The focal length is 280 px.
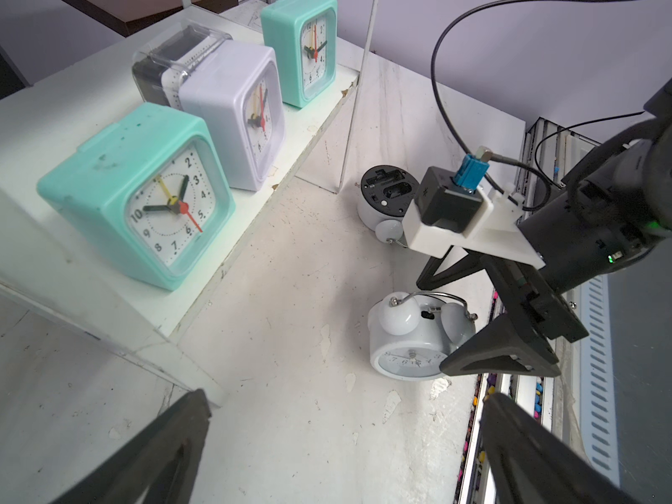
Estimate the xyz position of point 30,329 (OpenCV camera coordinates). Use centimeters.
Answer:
(-29.1, 6.9, 28.5)

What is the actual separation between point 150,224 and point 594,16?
748 millimetres

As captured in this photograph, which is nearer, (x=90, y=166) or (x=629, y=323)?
(x=90, y=166)

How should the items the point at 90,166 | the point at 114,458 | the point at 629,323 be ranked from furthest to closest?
the point at 629,323
the point at 90,166
the point at 114,458

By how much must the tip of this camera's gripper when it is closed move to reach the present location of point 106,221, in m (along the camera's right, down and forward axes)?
(-0.087, -0.059, 0.010)

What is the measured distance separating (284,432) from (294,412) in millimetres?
17

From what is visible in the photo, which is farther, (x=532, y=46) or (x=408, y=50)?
(x=408, y=50)

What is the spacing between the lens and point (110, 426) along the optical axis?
10.05 inches

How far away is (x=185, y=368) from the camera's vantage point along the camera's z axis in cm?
16.2

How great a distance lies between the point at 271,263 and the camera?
35.2 centimetres

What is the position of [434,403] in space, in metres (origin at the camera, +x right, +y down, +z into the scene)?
(0.104, 0.148, 0.294)

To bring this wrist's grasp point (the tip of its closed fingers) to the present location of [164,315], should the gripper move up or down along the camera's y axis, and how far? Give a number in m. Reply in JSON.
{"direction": "up", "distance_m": 0.020}

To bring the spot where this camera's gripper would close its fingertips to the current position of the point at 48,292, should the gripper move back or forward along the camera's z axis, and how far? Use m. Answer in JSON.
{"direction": "back", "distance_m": 0.022}

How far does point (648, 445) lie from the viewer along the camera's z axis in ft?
0.967

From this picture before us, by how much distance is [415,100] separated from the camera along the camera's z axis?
0.580 meters

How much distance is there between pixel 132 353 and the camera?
0.382ft

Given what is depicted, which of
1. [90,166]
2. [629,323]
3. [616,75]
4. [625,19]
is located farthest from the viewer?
[616,75]

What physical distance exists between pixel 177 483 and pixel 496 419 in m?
0.098

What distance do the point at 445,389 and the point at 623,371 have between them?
23.9 cm

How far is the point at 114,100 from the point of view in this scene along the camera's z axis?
0.220 m

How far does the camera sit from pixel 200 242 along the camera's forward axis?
162mm

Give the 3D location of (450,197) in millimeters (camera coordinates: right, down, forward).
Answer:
(67, -30, 163)

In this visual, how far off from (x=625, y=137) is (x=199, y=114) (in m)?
0.262

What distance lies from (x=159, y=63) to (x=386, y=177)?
0.291 m

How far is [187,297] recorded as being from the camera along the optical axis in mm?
152

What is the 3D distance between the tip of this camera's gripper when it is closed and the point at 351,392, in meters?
0.212

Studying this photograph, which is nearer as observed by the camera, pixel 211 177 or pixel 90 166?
pixel 90 166
